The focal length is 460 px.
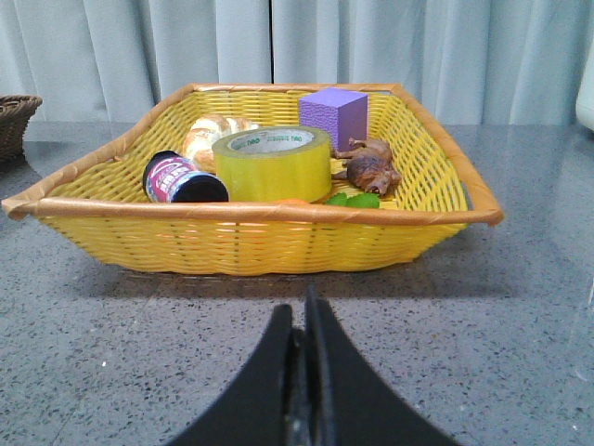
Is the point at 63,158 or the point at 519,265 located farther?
the point at 63,158

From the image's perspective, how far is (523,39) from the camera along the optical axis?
67.2 centimetres

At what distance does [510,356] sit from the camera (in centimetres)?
24.1

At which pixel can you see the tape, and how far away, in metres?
(271,164), 0.382 metres

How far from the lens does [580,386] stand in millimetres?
221

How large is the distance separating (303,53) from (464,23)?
23.9 centimetres

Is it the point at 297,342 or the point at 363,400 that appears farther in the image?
the point at 297,342

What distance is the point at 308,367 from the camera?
9.8 cm

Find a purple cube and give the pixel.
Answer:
(333,117)

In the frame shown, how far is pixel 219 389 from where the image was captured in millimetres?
222

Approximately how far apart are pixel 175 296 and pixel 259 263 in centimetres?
5.8

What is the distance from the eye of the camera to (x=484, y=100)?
2.351 feet

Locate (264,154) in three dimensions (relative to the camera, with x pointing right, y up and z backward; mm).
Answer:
(-25, 49, -386)

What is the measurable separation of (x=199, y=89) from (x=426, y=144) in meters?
0.323

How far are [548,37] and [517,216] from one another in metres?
0.400

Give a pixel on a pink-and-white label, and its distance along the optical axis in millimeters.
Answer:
[183,179], 342 millimeters

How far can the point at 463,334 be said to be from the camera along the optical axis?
0.257 metres

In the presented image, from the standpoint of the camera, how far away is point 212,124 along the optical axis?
1.627 ft

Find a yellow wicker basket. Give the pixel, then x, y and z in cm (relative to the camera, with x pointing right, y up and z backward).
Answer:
(251, 233), at (-2.5, -1.3, -26.9)

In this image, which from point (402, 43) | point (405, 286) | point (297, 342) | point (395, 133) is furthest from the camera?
point (402, 43)

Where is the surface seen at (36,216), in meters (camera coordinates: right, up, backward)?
(-0.147, -0.002, -0.264)
